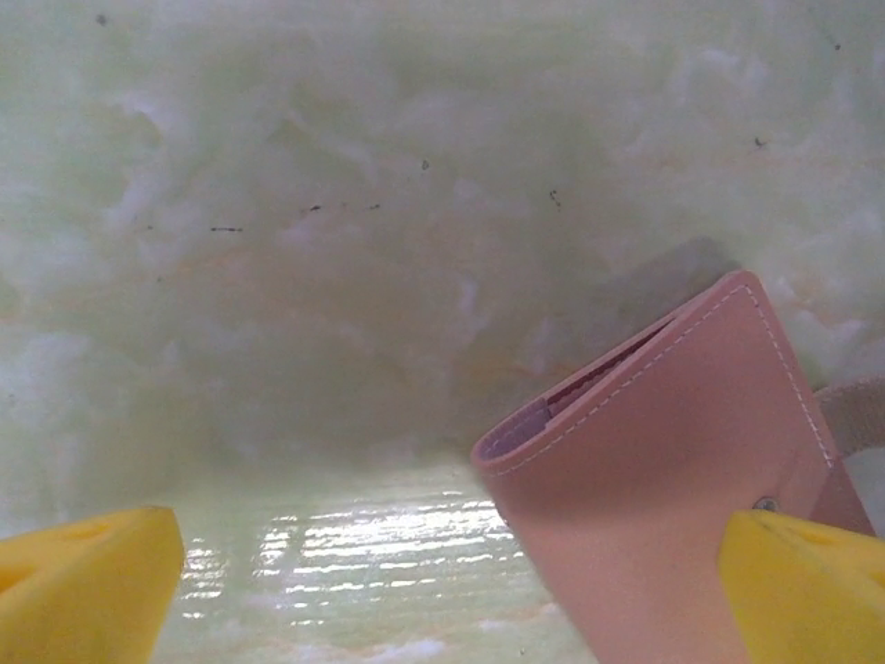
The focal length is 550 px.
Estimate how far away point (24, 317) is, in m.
0.098
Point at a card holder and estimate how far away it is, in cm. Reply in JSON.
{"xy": [618, 476], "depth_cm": 11.2}
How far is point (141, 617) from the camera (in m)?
0.083
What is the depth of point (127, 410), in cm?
10.4
